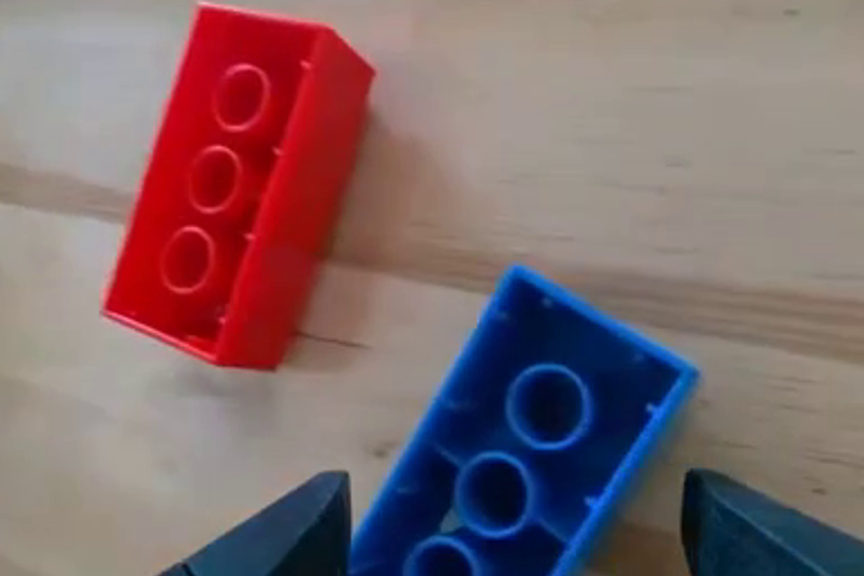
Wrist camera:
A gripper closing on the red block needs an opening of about 3.7 centimetres.
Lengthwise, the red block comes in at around 6.3 centimetres.
